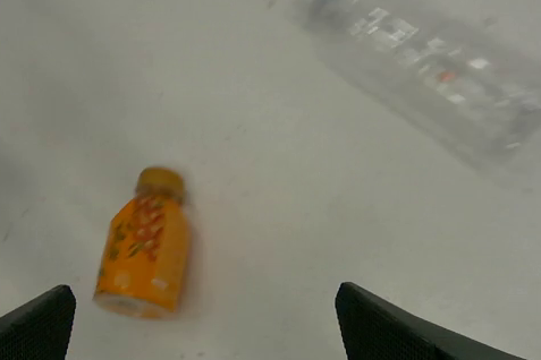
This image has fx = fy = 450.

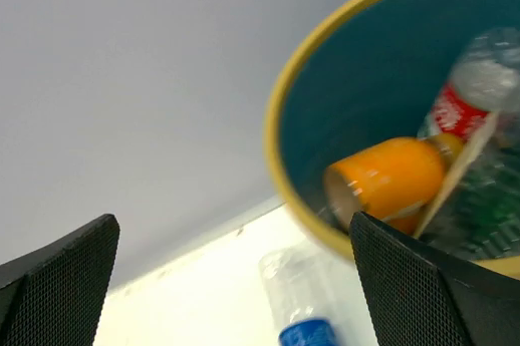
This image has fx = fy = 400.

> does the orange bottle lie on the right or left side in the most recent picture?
Right
